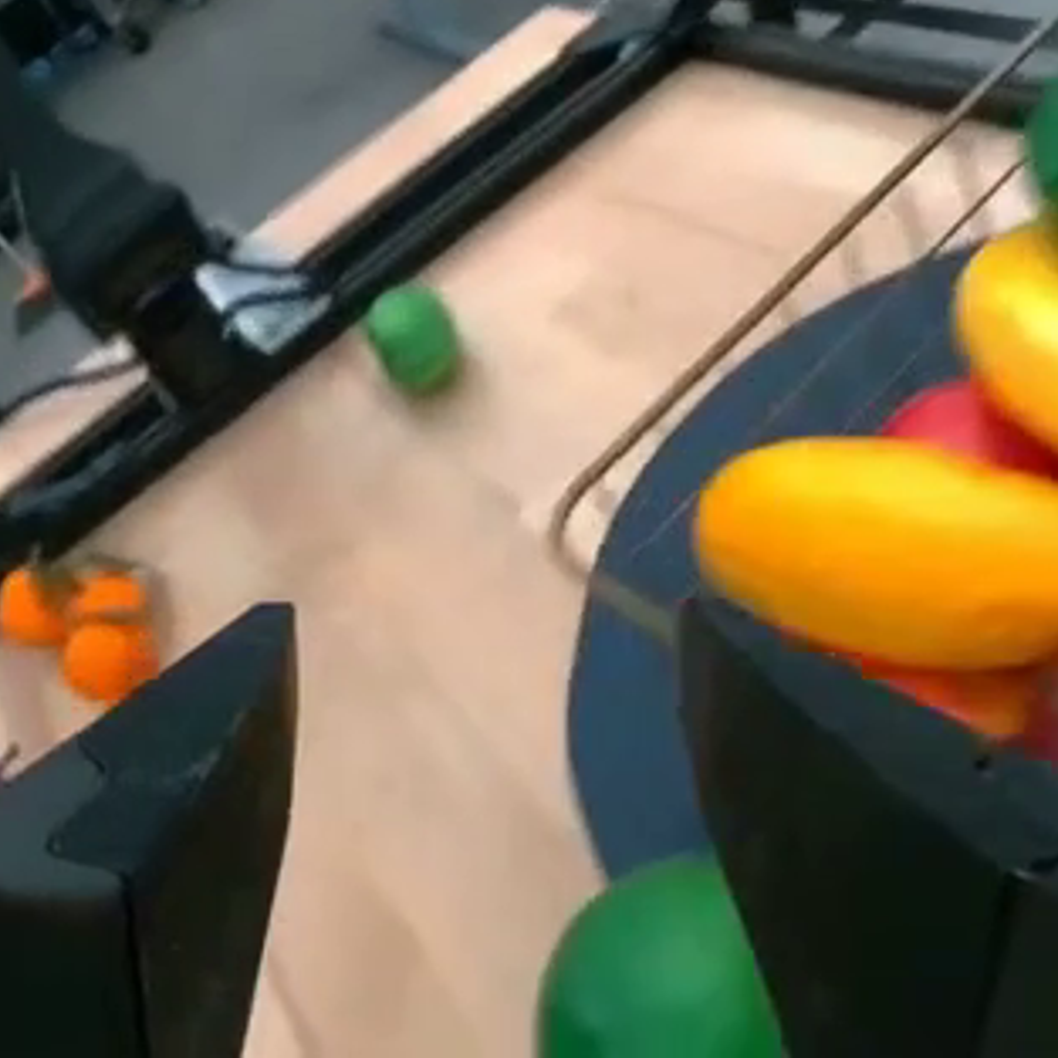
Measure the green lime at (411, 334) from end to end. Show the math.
Real size ≈ 5.6 cm
Opposite edges: (389, 291), (438, 387)
Size in the image = sqrt((438 - 389)^2 + (387 - 291)^2) = 108 px
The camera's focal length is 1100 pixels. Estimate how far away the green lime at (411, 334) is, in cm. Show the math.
Distance from the camera = focal length * real size / size in the image = 1100 * 5.6 / 108 = 57.0 cm
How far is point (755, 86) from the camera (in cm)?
63.8
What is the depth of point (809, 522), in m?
0.290
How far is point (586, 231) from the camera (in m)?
0.617
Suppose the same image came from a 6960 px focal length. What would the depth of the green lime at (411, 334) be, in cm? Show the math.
Distance from the camera = focal length * real size / size in the image = 6960 * 5.6 / 108 = 360.9 cm
